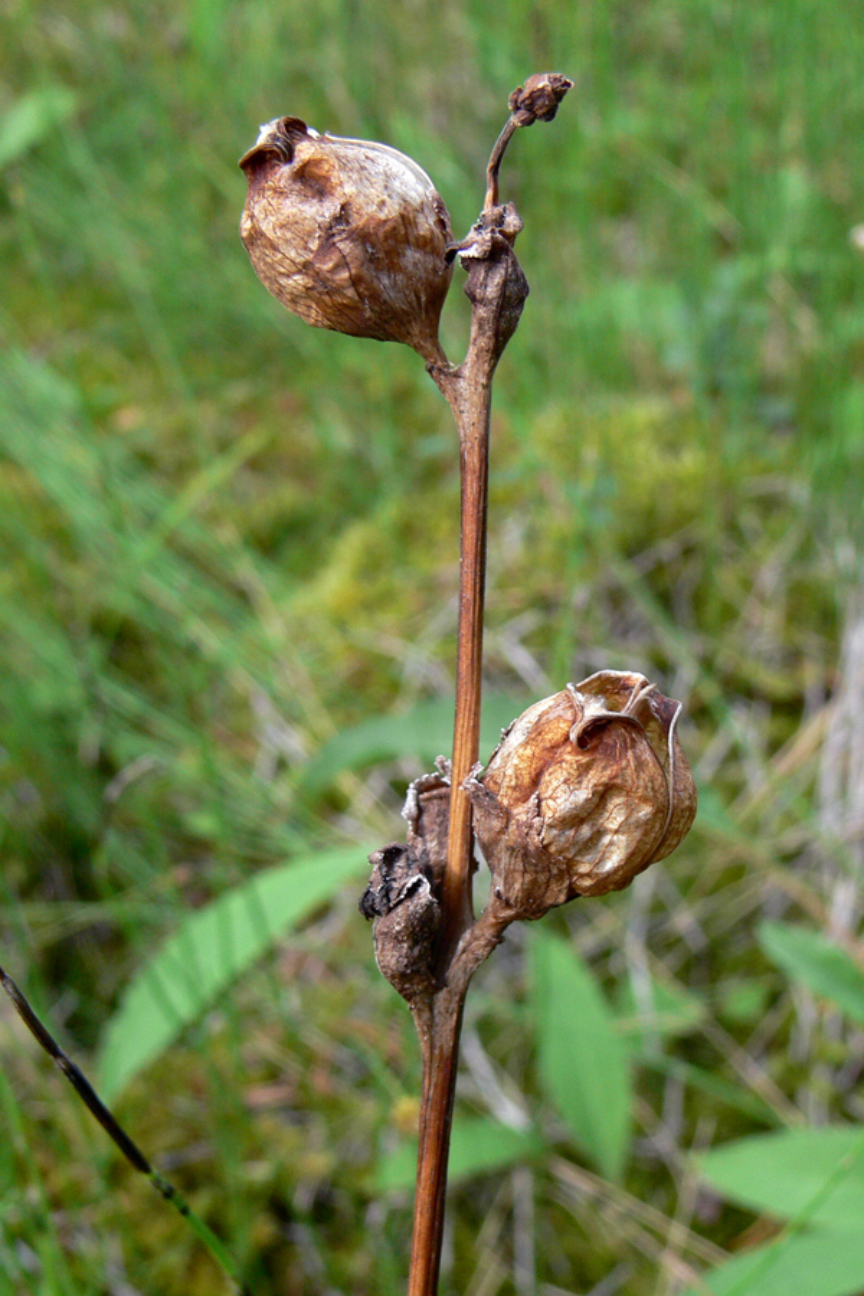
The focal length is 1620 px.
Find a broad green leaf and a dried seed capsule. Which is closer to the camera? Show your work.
Broad green leaf: at (215, 958), depth ≈ 22.2 cm
Dried seed capsule: at (347, 235), depth ≈ 10.9 cm
Depths: 10.9 < 22.2
Closer to the camera: dried seed capsule
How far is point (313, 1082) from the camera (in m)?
0.26
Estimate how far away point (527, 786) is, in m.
0.11
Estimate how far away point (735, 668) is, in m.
0.31
